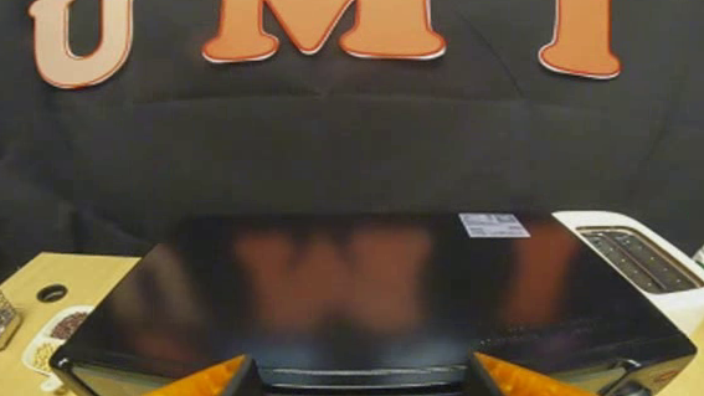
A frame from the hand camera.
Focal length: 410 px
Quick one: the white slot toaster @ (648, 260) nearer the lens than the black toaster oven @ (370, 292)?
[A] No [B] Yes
[A] No

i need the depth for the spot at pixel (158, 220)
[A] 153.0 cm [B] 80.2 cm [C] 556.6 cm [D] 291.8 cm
[B] 80.2 cm

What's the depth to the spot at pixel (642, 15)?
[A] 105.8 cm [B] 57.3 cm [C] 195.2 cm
[B] 57.3 cm

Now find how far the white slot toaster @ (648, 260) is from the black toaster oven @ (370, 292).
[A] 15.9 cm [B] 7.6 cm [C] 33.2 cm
[C] 33.2 cm

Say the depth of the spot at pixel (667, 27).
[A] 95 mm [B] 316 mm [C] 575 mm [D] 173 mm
[C] 575 mm

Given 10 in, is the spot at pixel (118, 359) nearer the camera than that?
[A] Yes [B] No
[A] Yes

